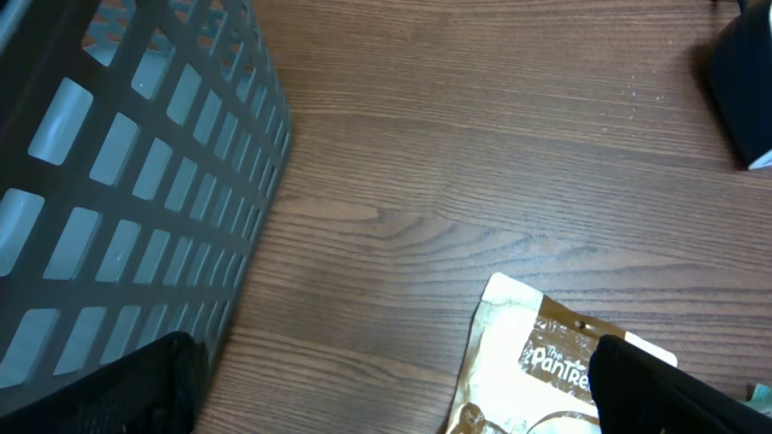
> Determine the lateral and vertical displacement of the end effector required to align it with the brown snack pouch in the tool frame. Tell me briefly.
Approximately 10.8 cm to the right and 17.7 cm down.
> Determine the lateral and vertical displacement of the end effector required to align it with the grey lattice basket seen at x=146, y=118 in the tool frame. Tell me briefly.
Approximately 10.0 cm to the left and 3.8 cm up.
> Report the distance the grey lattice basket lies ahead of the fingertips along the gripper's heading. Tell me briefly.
Looks like 9.4 cm.
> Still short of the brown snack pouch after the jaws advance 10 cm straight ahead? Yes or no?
Yes
